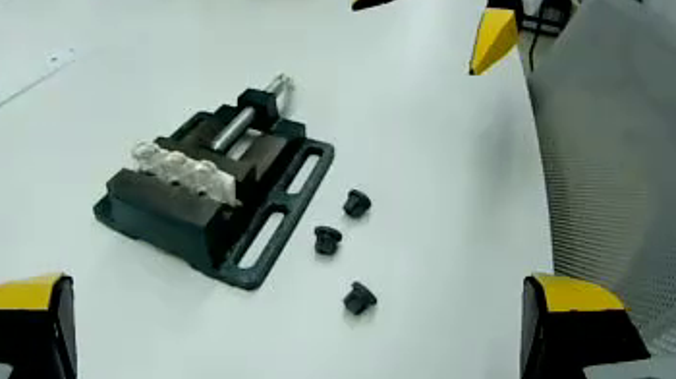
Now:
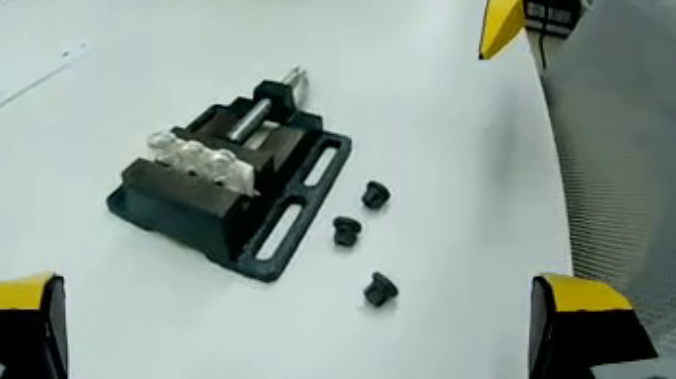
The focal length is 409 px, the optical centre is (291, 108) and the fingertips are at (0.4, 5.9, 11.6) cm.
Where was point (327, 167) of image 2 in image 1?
[309, 175]
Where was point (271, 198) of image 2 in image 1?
[253, 206]
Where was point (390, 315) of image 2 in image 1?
[369, 323]
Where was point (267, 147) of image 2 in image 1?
[249, 157]
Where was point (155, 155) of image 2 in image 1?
[139, 166]
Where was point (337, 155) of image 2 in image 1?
[319, 163]
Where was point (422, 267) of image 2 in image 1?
[401, 276]
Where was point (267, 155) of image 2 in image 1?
[249, 165]
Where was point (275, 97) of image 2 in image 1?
[258, 105]
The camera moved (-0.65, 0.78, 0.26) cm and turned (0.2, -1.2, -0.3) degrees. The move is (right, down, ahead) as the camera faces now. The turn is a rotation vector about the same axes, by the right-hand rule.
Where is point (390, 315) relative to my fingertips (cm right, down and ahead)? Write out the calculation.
Same point in image 1: (369, 323)
Lens distortion: too large to triangulate
Depth by eye ≈ 20.5 cm
Right of the camera ≈ 5.6 cm
Down from the camera ≈ 11.7 cm
Offset = (right, down, depth) - fingertips = (5.6, 11.7, 20.5) - (0.4, 5.9, 11.6) = (5.2, 5.8, 8.9) cm
Would the fingertips close on that exact spot? no
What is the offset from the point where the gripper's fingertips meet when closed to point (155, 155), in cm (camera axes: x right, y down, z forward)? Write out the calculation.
Same point in image 1: (139, 166)
Lens distortion: too large to triangulate
Depth by eye ≈ 25.7 cm
Right of the camera ≈ -8.9 cm
Down from the camera ≈ 3.1 cm
Offset = (right, down, depth) - fingertips = (-8.9, 3.1, 25.7) - (0.4, 5.9, 11.6) = (-9.3, -2.8, 14.1) cm
Would the fingertips close on that exact spot? no
